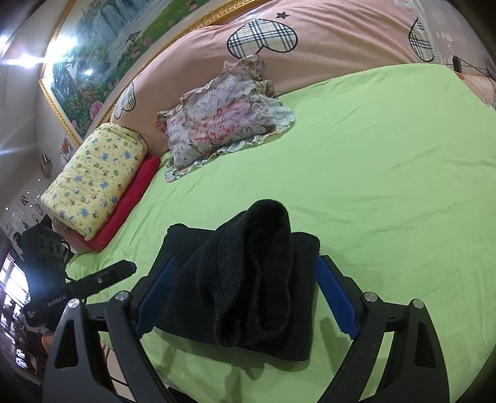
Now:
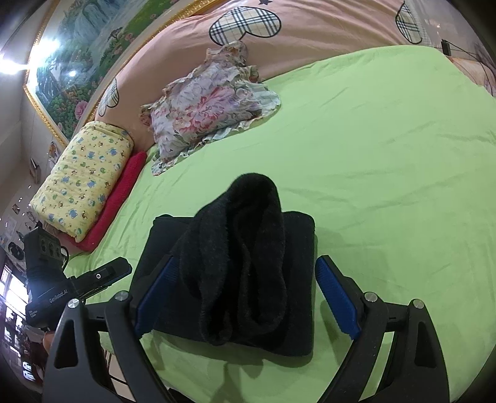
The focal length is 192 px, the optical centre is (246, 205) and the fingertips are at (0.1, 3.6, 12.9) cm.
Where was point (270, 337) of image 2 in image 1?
[272, 343]
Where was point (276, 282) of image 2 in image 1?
[282, 295]
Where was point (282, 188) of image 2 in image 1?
[291, 206]
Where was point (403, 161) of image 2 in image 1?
[407, 186]
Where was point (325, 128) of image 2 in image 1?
[336, 149]
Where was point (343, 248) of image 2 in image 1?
[344, 267]
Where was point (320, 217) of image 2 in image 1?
[325, 237]
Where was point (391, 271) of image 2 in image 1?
[386, 290]
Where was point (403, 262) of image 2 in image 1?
[398, 283]
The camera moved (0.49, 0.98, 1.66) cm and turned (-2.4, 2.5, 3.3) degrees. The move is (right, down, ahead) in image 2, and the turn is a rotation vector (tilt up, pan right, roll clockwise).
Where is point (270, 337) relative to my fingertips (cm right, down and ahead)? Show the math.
In image 1: (272, 343)
Lens distortion: too large to triangulate
Depth ≈ 11.3 cm
Right of the camera ≈ 1.7 cm
Down from the camera ≈ 9.4 cm
Offset = (right, down, depth) − fingertips = (1.7, 9.4, 11.3) − (0.1, 3.6, 12.9) = (1.6, 5.8, -1.6) cm
Would the fingertips close on that exact spot? no
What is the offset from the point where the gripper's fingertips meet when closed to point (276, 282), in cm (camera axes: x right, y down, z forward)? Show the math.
In image 1: (282, 295)
Lens distortion: small
Corrected for the turn = (282, 295) rotated by (2.4, -2.5, -3.3) degrees = (278, 283)
Disparity in x = 278 − 276 = 2 px, too small to triangulate
Depth ≈ 10.6 cm
Right of the camera ≈ 1.8 cm
Down from the camera ≈ 4.5 cm
Offset = (right, down, depth) − fingertips = (1.8, 4.5, 10.6) − (0.1, 3.6, 12.9) = (1.7, 0.9, -2.3) cm
Would the fingertips close on that exact spot? yes
